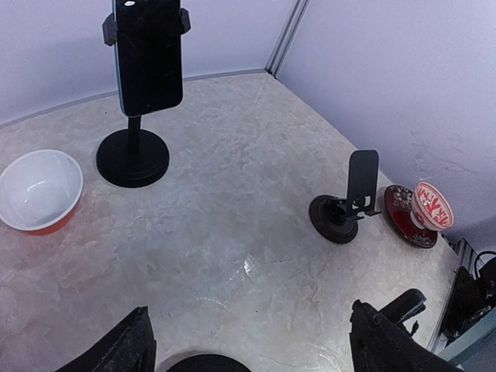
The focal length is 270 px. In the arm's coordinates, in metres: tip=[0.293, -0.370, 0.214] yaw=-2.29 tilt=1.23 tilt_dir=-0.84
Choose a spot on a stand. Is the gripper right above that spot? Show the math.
Stand: pixel (133, 154)
Where the gripper would land: (189, 364)
Gap right in the image ≈ -0.116 m
Gap up in the image ≈ 0.264 m
Image right, in the arm's axes = (cos(yaw), sin(yaw)) = (cos(-2.29), sin(-2.29)) = (-0.659, -0.752)
Image up, in the arm's axes = (-sin(yaw), cos(yaw)) = (0.752, -0.659)
Move = gap right × image right + gap up × image up = -0.116 × (-0.659, -0.752) + 0.264 × (0.752, -0.659) = (0.275, -0.087) m
New position = tip + move = (0.293, -0.370) + (0.275, -0.087) = (0.568, -0.457) m
Length of the move = √(0.275² + (-0.087)²) = 0.288 m
Lined up (within 0.02 m)? 0.288 ≥ 0.02, so no
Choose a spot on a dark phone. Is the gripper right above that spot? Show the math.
Dark phone: pixel (149, 35)
Where the gripper would land: (189, 364)
Gap right in the image ≈ -0.101 m
Gap up in the image ≈ 0.231 m
Image right, in the arm's axes = (cos(yaw), sin(yaw)) = (cos(-2.29), sin(-2.29)) = (-0.659, -0.752)
Image up, in the arm's axes = (-sin(yaw), cos(yaw)) = (0.752, -0.659)
Move = gap right × image right + gap up × image up = -0.101 × (-0.659, -0.752) + 0.231 × (0.752, -0.659) = (0.240, -0.076) m
New position = tip + move = (0.293, -0.370) + (0.240, -0.076) = (0.533, -0.446) m
Length of the move = √(0.240² + (-0.076)²) = 0.252 m
Lined up (within 0.02 m)? 0.252 ≥ 0.02, so no
